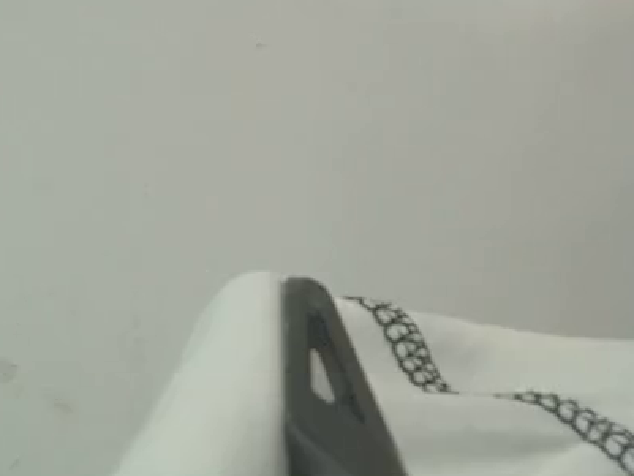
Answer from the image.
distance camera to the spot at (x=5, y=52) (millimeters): 541
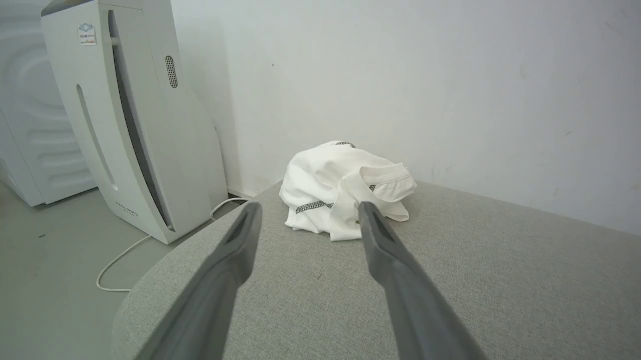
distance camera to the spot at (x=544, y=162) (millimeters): 532
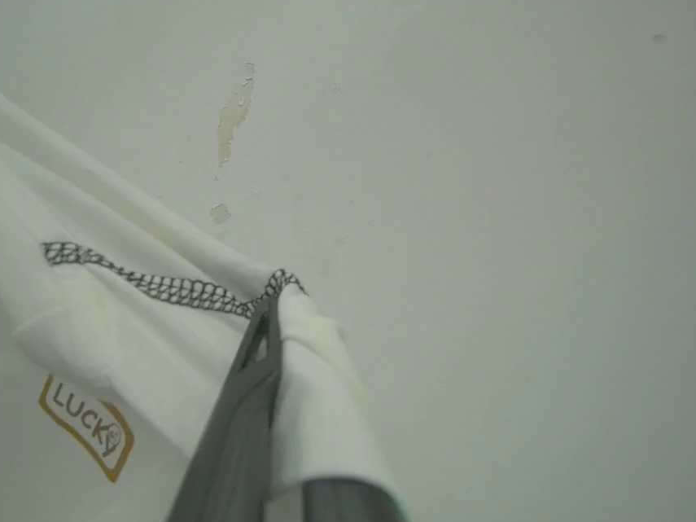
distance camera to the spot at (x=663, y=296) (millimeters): 250
